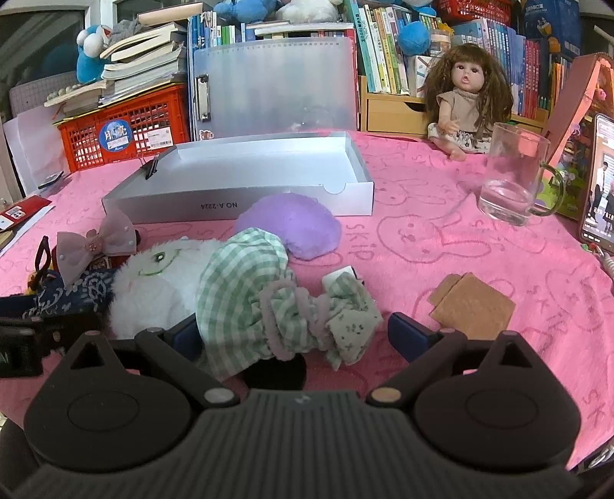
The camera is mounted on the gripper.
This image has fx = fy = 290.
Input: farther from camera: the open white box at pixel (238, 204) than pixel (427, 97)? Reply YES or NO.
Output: NO
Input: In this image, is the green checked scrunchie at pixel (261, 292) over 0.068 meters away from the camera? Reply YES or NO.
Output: YES
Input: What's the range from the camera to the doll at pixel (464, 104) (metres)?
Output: It's roughly 0.438 meters from the lens.
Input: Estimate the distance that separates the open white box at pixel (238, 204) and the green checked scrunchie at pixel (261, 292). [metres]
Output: It's about 0.164 meters.
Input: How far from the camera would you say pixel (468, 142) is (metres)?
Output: Roughly 0.474 meters.
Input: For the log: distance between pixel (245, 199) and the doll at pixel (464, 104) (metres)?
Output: roughly 0.462 meters
